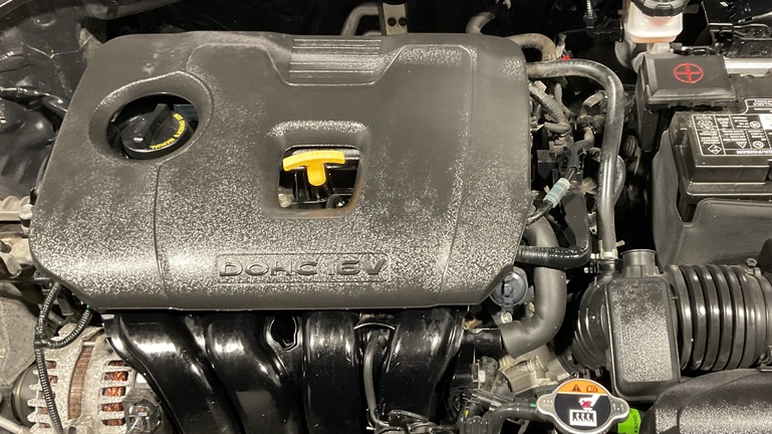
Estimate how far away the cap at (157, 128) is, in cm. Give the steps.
Opposite edges: (125, 154), (192, 118)
True size ≈ 7.5 cm
Size in pixels = sqrt((192 - 125)^2 + (154 - 118)^2) = 76 px
Focal length ≈ 810 px
Depth = focal length * true size / size in pixels = 810 * 7.5 / 76 = 79.9 cm
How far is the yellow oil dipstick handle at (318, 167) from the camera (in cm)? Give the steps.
Opposite edges: (282, 163), (346, 161)
True size ≈ 6.1 cm
Size in pixels = sqrt((346 - 282)^2 + (163 - 161)^2) = 64 px
Depth = focal length * true size / size in pixels = 810 * 6.1 / 64 = 77.2 cm
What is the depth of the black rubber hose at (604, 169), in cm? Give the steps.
Opposite edges: (535, 62), (613, 262)
True size ≈ 21.3 cm
Size in pixels = sqrt((613 - 535)^2 + (262 - 62)^2) = 215 px
Depth = focal length * true size / size in pixels = 810 * 21.3 / 215 = 80.2 cm
